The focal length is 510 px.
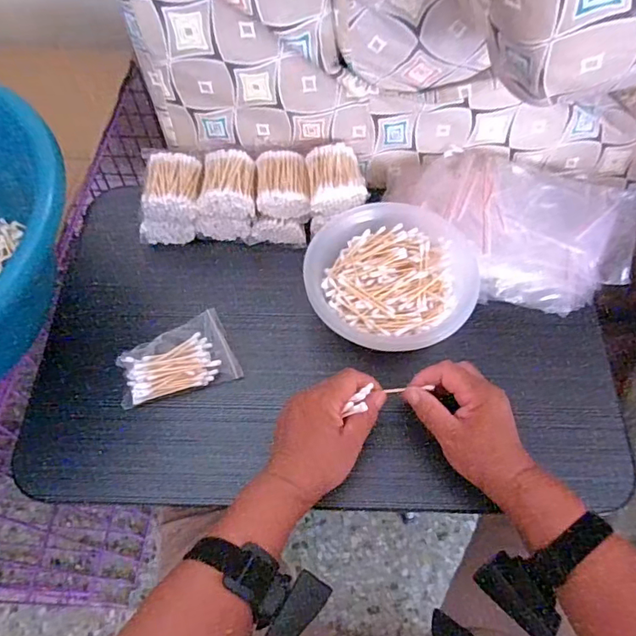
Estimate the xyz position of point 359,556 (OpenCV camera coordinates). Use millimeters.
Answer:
(76, 429, 859)

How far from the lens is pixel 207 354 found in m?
0.509

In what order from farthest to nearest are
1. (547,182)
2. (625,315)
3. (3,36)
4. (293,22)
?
(3,36) → (625,315) → (547,182) → (293,22)

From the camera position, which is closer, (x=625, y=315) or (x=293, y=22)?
(x=293, y=22)

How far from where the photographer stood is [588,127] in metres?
0.587

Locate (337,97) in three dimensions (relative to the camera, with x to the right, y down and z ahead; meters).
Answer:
(0.022, -0.219, 0.544)

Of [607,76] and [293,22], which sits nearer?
[607,76]

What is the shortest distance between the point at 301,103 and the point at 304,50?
0.064 meters

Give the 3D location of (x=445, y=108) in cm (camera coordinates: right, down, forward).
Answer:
(13.6, -21.5, 56.1)

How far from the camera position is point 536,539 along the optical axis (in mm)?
377

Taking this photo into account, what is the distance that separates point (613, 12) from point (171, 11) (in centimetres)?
35.0

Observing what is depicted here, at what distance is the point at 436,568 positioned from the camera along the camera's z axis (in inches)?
33.17

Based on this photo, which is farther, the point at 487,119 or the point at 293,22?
the point at 487,119

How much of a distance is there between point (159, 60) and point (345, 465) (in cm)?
41.3

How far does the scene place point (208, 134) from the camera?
58.6 cm

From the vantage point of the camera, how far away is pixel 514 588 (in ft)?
1.277

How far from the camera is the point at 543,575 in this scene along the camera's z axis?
38.1cm

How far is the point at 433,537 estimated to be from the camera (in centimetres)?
87.3

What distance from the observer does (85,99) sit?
0.856 metres

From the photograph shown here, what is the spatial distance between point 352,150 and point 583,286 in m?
0.292

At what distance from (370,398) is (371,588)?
1.848 feet

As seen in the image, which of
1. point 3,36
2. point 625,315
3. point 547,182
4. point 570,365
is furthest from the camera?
point 3,36

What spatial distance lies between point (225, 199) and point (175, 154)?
0.082 metres
